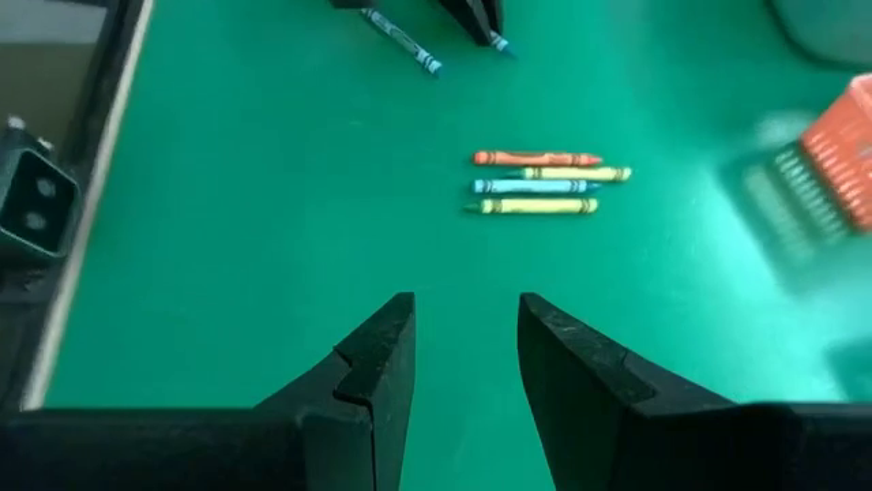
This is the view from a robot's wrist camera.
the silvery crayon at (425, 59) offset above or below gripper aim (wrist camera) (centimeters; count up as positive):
+6.7
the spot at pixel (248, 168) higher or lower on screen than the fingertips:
higher
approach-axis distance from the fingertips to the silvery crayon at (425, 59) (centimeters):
24.6
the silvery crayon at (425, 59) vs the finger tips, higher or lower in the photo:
higher
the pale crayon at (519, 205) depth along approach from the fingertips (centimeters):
17.6
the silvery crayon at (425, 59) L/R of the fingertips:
left
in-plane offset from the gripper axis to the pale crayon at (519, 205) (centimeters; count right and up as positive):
+4.3, -2.1
